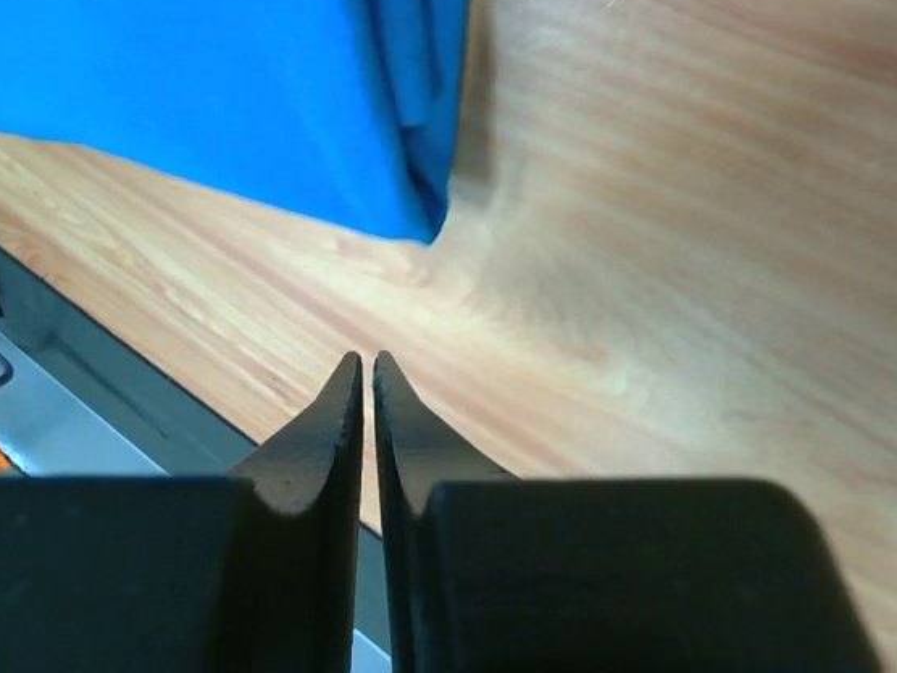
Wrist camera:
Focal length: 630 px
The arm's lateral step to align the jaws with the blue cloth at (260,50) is 2.1 centimetres left.
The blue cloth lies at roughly 12.2 centimetres from the camera.
